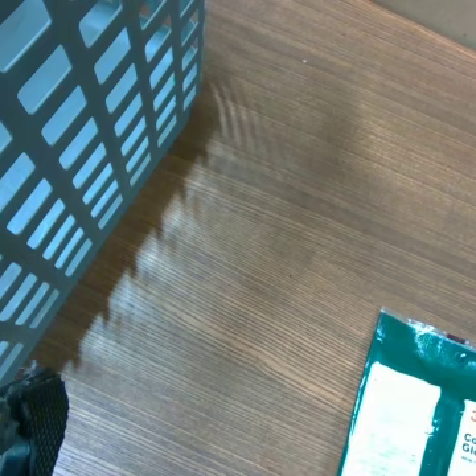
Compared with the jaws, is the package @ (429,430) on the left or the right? Right.
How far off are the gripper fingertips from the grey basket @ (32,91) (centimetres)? 14.3 centimetres.
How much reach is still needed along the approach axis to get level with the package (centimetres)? 14.5 centimetres.
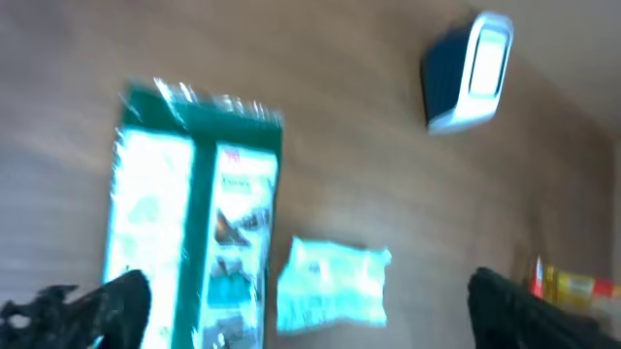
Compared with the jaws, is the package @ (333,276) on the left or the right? Right.
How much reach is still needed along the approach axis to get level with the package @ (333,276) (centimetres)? 16.1 centimetres.
